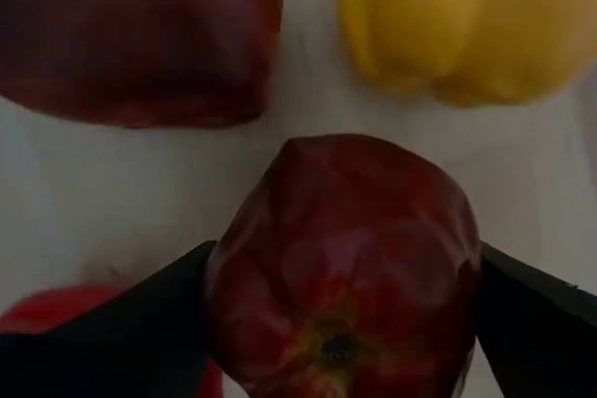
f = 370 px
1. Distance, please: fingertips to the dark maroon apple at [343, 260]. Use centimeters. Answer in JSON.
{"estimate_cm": 3.8}
